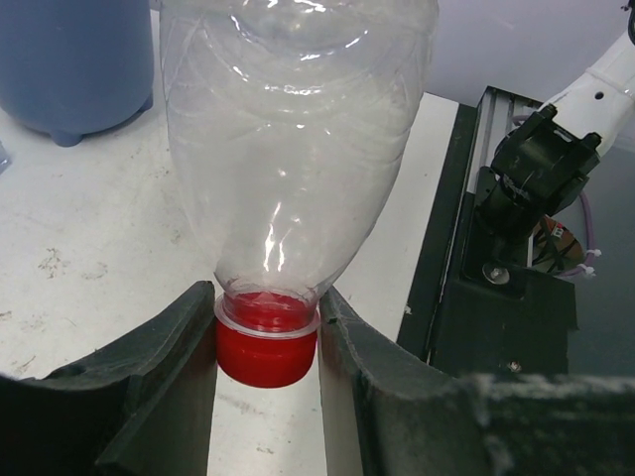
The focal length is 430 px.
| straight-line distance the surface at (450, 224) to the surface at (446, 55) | 32.9 centimeters |
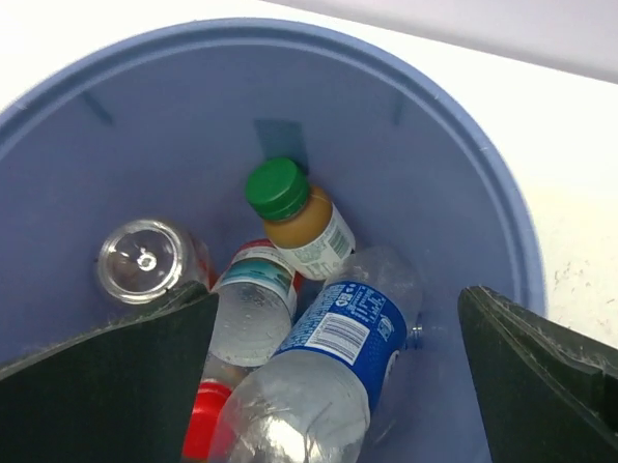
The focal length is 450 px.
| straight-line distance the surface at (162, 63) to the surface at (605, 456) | 22.3 centimeters |
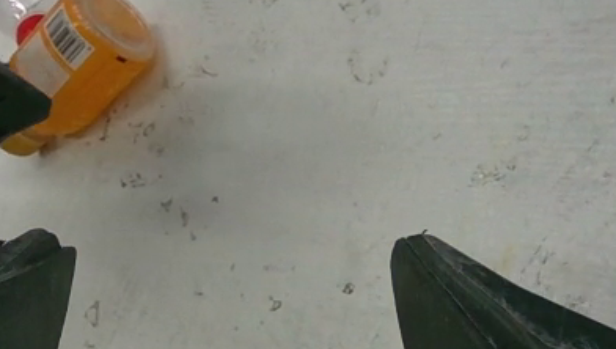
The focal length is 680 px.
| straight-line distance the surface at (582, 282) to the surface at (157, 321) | 20.0 centimeters |
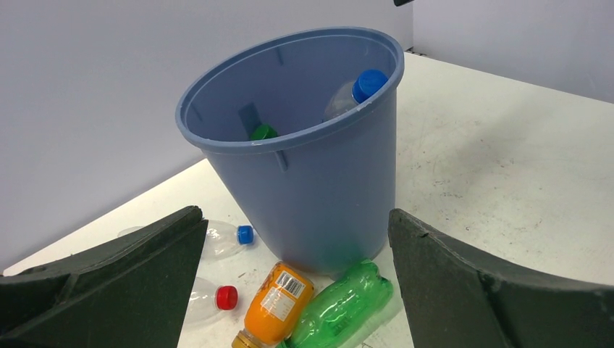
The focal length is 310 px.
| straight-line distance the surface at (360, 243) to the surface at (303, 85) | 23.8 centimeters |
